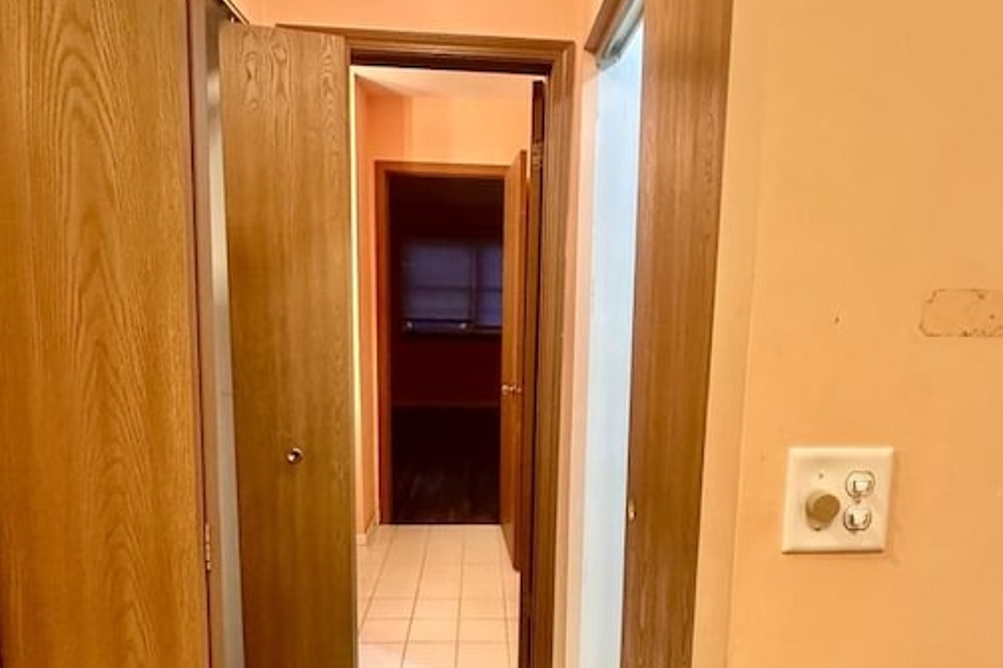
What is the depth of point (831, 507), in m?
0.851
